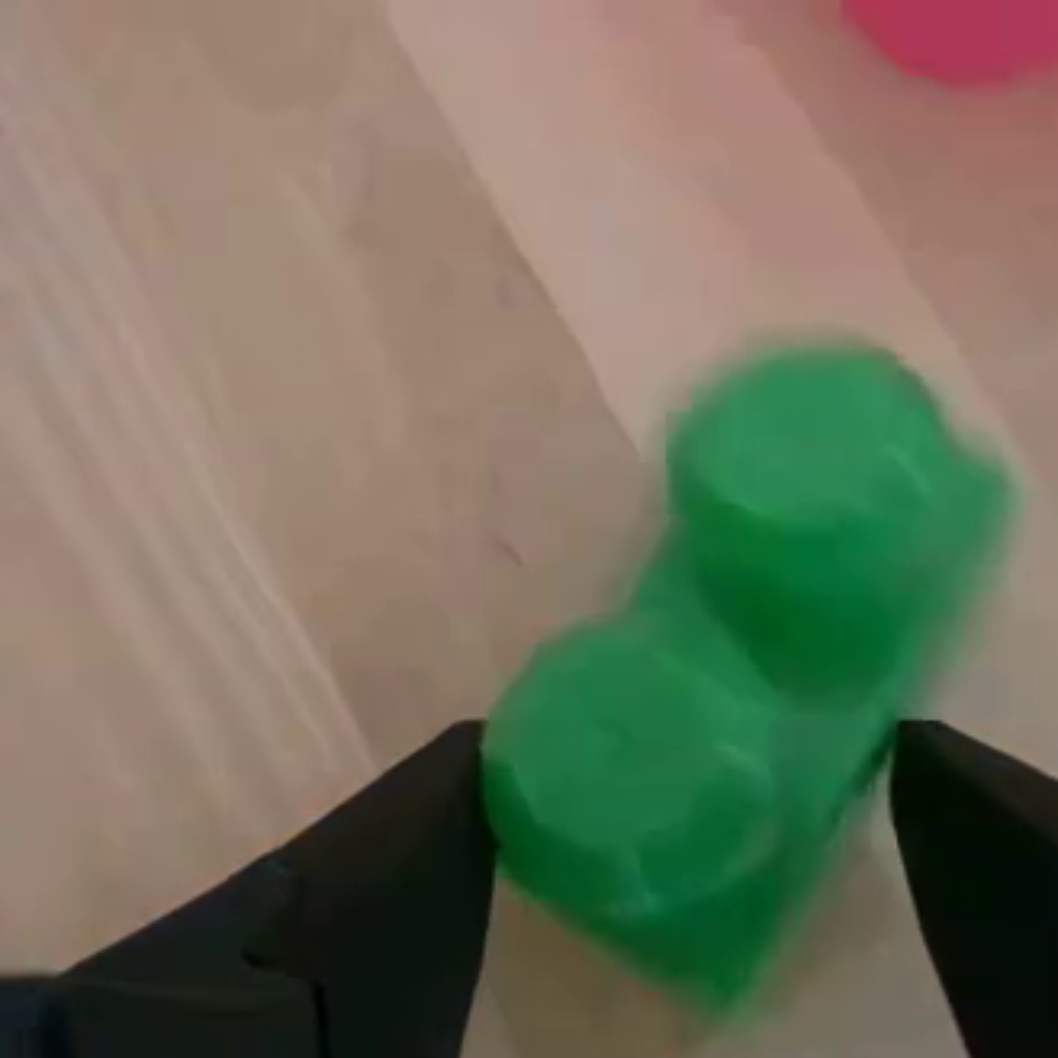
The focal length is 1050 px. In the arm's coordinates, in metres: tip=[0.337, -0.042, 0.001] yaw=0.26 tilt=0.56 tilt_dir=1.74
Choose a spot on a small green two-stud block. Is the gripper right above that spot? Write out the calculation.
Small green two-stud block: pixel (734, 709)
Going straight down, the gripper lands at: (691, 763)
Gap right in the picture ≈ 0.000 m
Gap up in the picture ≈ 0.003 m
Picture right, in the arm's axes = (cos(yaw), sin(yaw)) = (cos(0.26), sin(0.26)) = (0.966, 0.257)
Picture up, in the arm's axes = (-sin(yaw), cos(yaw)) = (-0.257, 0.966)
Move = gap right * picture right + gap up * picture up = 0.000 * (0.966, 0.257) + 0.003 * (-0.257, 0.966) = (-0.001, 0.003) m
Target = tip + move = (0.337, -0.042) + (-0.001, 0.003) = (0.336, -0.039) m
Length of the move = sqrt((-0.001)^2 + 0.003^2) = 0.003 m
Lined up (within 0.02 m)? 0.003 < 0.02, so yes
